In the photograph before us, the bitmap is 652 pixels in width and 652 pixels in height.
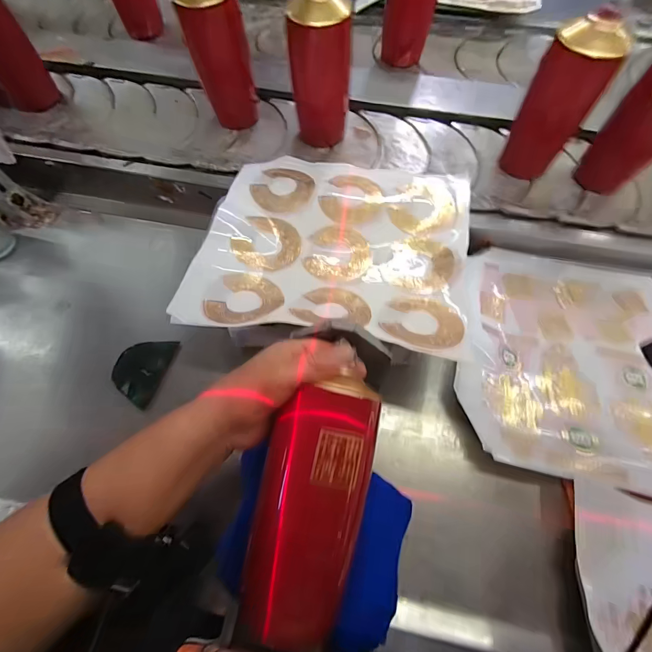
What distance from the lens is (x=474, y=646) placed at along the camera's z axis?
30.5 centimetres

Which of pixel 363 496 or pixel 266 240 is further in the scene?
pixel 266 240

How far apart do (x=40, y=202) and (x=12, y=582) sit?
1.693 ft

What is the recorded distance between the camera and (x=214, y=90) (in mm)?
504

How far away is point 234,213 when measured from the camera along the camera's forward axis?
0.44m

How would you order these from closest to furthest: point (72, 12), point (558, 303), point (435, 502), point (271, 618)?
point (271, 618), point (435, 502), point (558, 303), point (72, 12)

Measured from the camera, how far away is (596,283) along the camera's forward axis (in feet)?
1.52

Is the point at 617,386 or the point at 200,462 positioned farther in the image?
the point at 617,386

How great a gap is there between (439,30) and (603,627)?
0.97 meters

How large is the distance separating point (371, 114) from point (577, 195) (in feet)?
1.10

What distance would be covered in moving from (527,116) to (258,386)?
0.50m

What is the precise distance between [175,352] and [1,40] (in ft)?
1.78

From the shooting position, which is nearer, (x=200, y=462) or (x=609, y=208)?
(x=200, y=462)

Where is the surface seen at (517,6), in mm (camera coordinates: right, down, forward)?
(359, -599, 659)

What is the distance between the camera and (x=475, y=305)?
43.8cm

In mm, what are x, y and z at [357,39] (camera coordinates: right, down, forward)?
(59, -532, 654)

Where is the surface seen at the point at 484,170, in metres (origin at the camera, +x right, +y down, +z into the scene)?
(0.240, -0.235, 0.534)

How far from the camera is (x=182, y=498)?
257 millimetres

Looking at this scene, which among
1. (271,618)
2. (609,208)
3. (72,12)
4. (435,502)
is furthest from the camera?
(72,12)

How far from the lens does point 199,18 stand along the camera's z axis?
42.6 centimetres

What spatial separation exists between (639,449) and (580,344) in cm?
12.9

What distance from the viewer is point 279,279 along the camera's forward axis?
41.1 centimetres

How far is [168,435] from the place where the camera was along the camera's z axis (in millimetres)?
244
